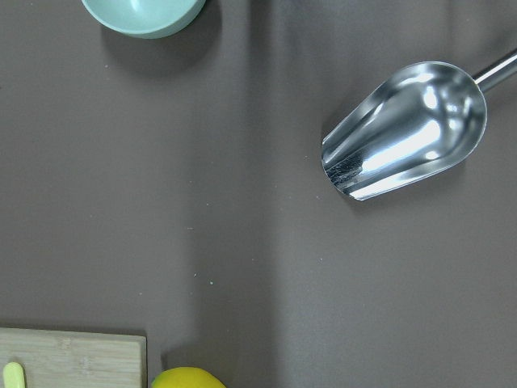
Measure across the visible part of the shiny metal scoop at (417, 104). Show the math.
Actual span ~ 9.9 cm
Edges: (403, 68), (444, 169)
Apparent span = sqrt((444 - 403)**2 + (169 - 68)**2) = 109 px
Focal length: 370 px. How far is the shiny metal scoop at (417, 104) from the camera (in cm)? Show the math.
Distance from the camera = focal length * actual span / apparent span = 370 * 9.9 / 109 = 33.6 cm
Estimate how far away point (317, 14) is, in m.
0.38
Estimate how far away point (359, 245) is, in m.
0.38
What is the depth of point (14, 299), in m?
0.42
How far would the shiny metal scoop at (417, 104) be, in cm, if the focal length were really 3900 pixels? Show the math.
Distance from the camera = focal length * actual span / apparent span = 3900 * 9.9 / 109 = 354.2 cm
